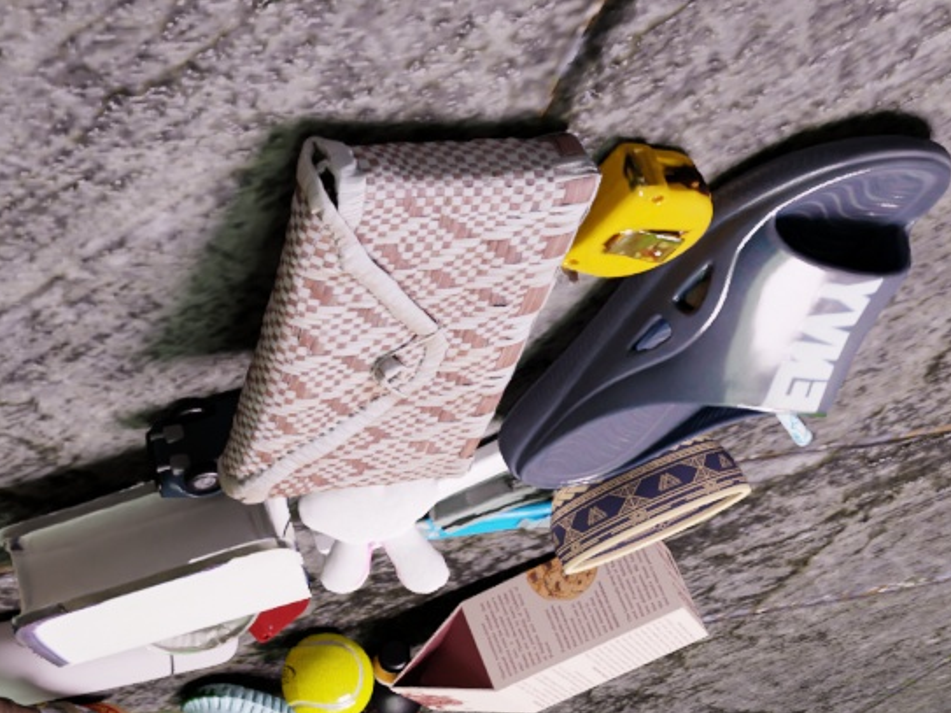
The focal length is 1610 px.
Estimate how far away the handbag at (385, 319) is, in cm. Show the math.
Opposite edges: (222, 489), (582, 146)
True size ≈ 20.6 cm
Apparent size = √((582 − 222)² + (489 − 146)²) = 497 px
Distance from the camera = focal length × true size ÷ apparent size = 1610 × 20.6 ÷ 497 = 66.7 cm
